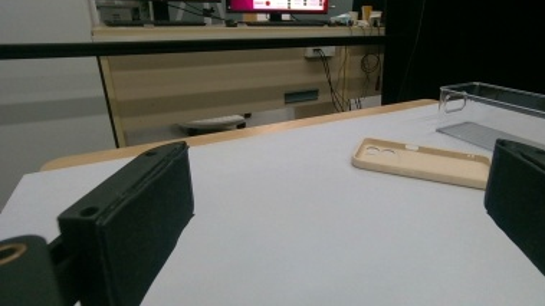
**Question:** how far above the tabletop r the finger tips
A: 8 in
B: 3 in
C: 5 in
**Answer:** C

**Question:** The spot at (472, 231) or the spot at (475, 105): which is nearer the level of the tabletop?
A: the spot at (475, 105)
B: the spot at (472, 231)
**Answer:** B

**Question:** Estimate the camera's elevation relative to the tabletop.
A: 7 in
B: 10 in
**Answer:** A

